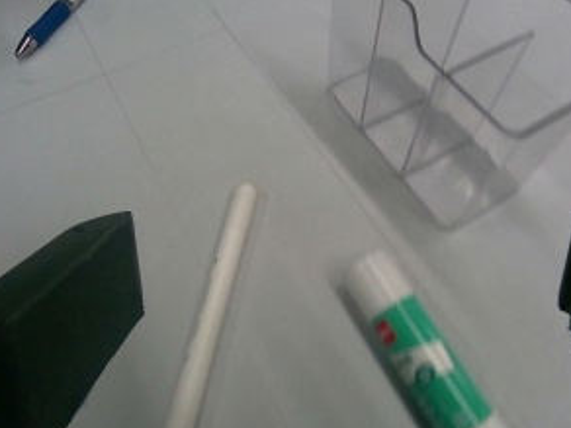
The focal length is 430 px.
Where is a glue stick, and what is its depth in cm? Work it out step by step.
Position in the image: (425, 358)
Endpoints: (397, 372), (444, 340)
Size in the image = √((444 - 397)² + (372 - 340)²) = 57 px
Real size ≈ 2.5 cm
Depth = focal length × real size / size in the image = 430 × 2.5 / 57 = 18.9 cm
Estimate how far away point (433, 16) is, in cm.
21.5
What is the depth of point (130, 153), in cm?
25.8
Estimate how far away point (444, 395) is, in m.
0.172
